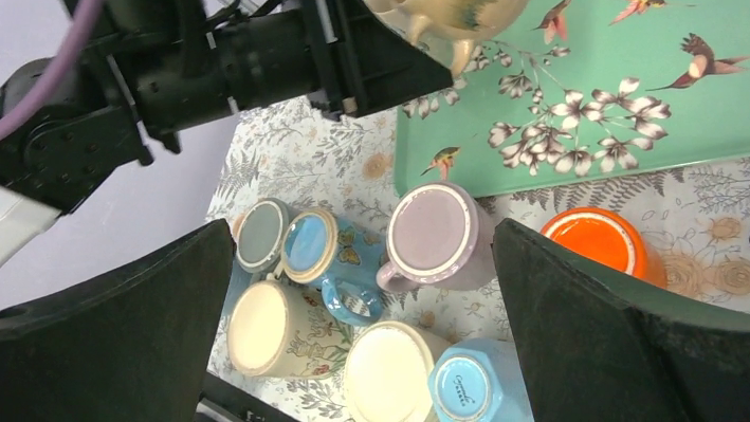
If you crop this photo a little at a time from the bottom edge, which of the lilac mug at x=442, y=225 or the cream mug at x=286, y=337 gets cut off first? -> the cream mug
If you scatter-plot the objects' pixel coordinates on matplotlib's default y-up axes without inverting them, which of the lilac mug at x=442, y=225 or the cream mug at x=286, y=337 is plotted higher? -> the cream mug
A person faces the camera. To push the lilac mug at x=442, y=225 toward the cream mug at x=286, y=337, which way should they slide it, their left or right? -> right
